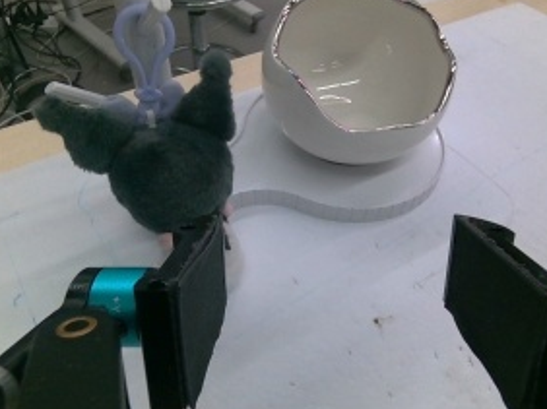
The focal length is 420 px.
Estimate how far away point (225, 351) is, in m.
0.239
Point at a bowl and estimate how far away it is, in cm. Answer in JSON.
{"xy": [361, 74], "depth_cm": 34.4}
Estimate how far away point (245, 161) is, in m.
0.317
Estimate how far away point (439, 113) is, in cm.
28.1
